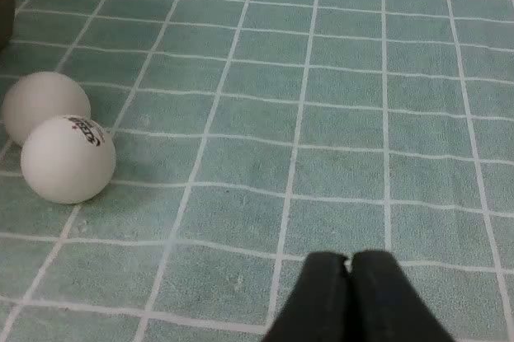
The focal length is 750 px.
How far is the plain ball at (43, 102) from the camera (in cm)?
34.8
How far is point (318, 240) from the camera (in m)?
0.340
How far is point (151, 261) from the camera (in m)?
0.323
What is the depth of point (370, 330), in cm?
9.1
